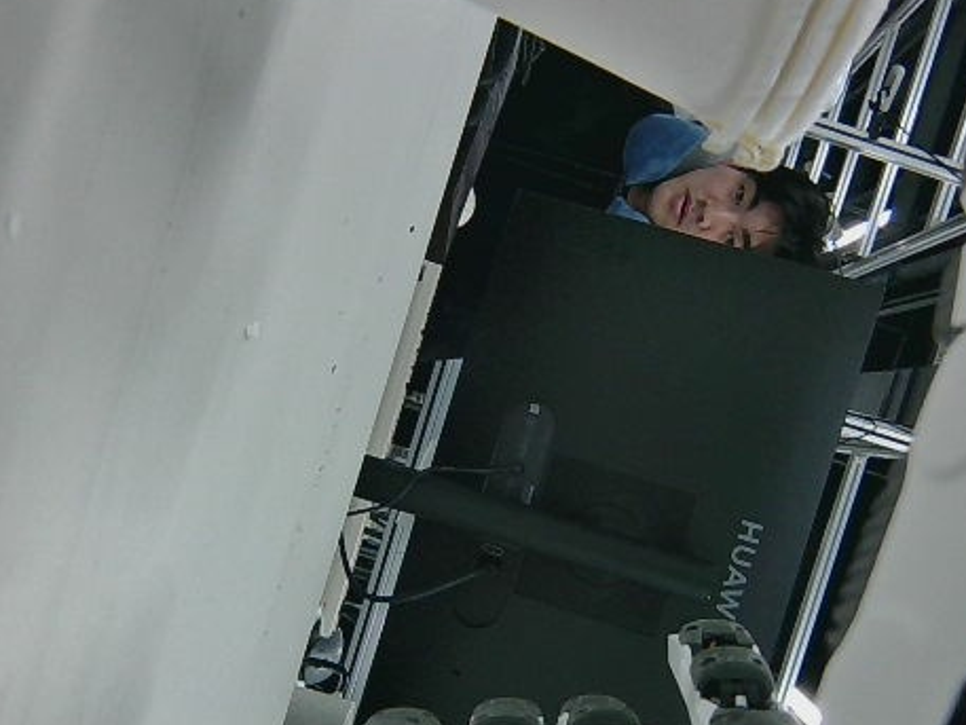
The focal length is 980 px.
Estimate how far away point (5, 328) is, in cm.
15.8
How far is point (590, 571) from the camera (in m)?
0.814
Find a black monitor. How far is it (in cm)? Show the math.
Location: (690, 364)
Endpoints: (440, 446), (802, 549)
Apparent size = sqrt((802 - 440)^2 + (549 - 446)^2) = 376 px
Physical size ≈ 31.1 cm
Depth = focal length * physical size / apparent size = 980 * 31.1 / 376 = 81.1 cm
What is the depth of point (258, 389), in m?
0.311
